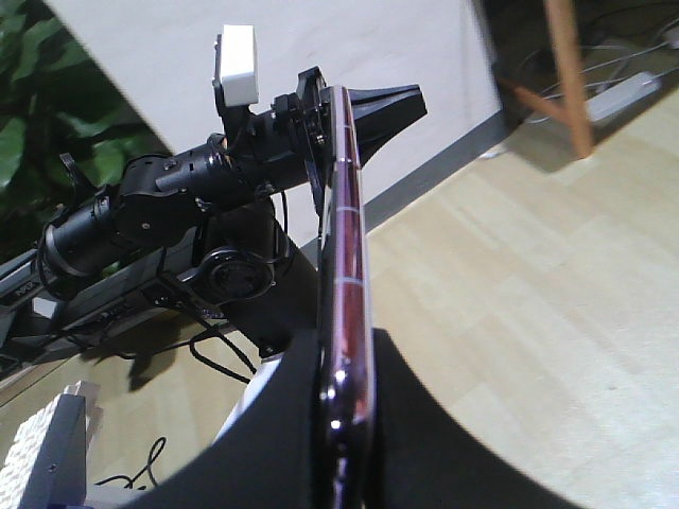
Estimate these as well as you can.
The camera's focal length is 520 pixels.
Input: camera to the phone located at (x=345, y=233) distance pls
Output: Approx. 12.7 centimeters.
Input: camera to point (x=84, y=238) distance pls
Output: Approx. 42.0 centimeters.
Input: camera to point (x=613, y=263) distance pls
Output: Approx. 130.0 centimeters.
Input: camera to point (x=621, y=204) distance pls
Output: Approx. 140.4 centimeters.
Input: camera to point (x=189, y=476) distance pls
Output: Approx. 6.5 centimeters.
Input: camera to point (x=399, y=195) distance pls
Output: Approx. 173.8 centimeters.
